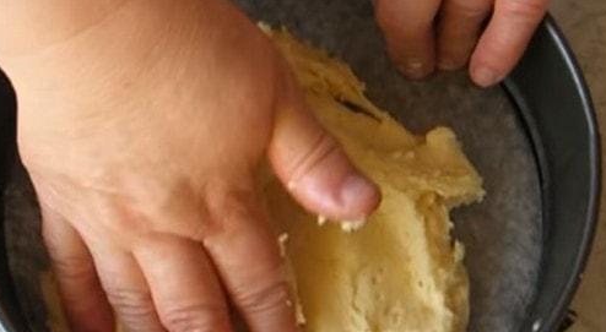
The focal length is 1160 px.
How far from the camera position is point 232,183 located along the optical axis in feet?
1.71

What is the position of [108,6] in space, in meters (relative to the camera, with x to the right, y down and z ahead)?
(-0.08, -0.06, 0.47)

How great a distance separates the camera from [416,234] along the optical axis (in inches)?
24.1

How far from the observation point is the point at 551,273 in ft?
2.04

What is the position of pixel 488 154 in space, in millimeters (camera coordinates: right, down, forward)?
(107, -6, 669)

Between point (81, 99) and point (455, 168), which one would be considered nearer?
point (81, 99)

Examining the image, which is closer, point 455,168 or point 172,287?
point 172,287

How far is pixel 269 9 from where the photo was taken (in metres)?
0.70

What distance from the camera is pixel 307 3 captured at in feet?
2.30

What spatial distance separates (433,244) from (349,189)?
12cm

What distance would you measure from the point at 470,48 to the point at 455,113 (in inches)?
1.6

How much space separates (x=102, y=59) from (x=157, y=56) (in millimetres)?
24

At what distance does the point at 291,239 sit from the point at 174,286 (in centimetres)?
9

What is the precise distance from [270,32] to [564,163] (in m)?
0.18

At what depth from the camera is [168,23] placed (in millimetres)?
483

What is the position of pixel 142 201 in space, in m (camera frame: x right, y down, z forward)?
(-0.07, 0.02, 0.51)

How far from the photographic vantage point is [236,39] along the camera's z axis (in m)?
0.50

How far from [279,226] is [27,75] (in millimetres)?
175

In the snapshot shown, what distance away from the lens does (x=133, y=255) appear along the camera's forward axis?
55 cm

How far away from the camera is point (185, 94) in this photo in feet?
1.61

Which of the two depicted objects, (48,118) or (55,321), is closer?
(48,118)
